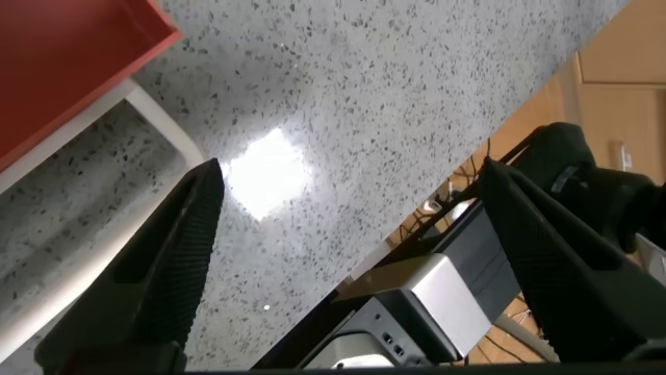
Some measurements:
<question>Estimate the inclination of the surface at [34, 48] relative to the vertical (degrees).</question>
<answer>89</answer>
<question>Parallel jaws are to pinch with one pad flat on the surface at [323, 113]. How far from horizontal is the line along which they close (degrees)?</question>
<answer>90</answer>
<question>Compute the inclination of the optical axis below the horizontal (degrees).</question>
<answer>57</answer>
